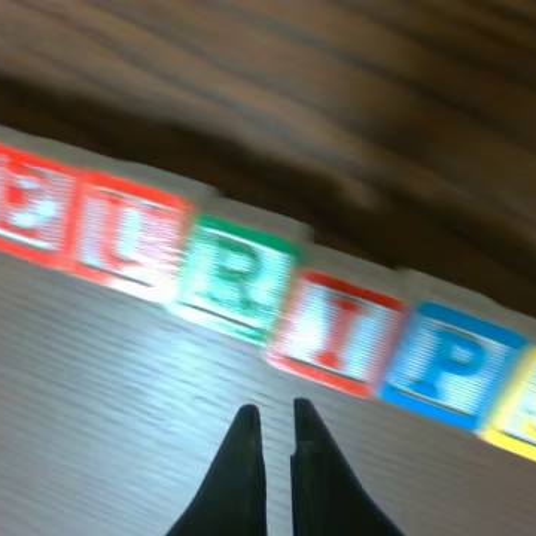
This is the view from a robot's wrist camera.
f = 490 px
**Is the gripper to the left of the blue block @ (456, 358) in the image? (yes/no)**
Yes.

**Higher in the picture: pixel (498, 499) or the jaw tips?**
In the picture, the jaw tips appear higher than pixel (498, 499).

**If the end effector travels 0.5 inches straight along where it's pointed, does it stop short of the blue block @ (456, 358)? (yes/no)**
Yes.

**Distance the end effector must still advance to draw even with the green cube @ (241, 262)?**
Estimated 4.2 centimetres.

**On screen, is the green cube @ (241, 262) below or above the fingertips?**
In the photo, the green cube @ (241, 262) is above the fingertips.

